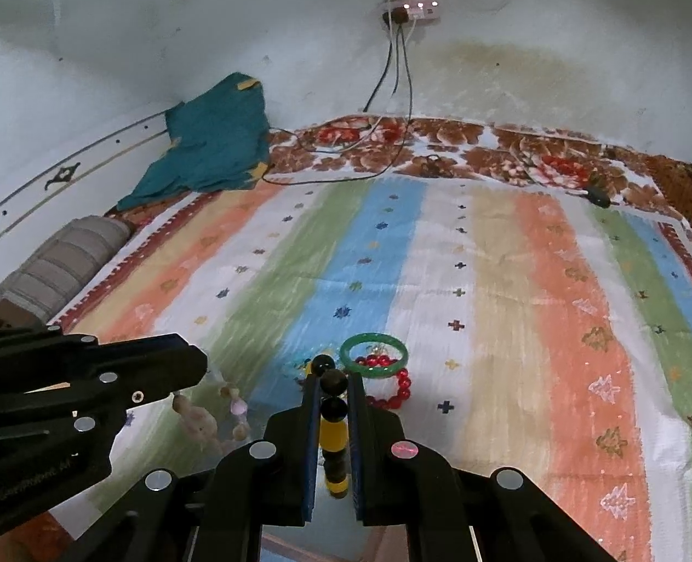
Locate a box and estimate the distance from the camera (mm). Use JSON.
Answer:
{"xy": [317, 551], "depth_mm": 153}

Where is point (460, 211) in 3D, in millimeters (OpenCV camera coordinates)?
(220, -135, 615)

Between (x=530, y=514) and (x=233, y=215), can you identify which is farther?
(x=233, y=215)

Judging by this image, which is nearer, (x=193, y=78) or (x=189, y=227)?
(x=189, y=227)

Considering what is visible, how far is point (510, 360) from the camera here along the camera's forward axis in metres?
0.33

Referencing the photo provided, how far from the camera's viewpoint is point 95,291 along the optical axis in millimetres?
540

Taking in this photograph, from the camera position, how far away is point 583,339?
33.4 centimetres

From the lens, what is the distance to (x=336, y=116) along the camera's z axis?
1.04 m

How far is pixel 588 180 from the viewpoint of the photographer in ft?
2.22

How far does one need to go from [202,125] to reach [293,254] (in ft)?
2.58

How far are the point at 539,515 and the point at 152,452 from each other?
0.35 m

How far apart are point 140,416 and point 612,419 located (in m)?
0.51

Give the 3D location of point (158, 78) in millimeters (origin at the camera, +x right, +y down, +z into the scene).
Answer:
(-746, -839, 1029)

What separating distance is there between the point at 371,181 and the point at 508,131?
470 mm

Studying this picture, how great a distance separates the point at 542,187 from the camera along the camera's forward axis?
68.4 cm

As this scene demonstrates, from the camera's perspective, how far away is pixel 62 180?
731mm

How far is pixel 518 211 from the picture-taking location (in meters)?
0.60

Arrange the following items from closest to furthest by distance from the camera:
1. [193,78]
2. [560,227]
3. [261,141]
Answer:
[560,227]
[261,141]
[193,78]
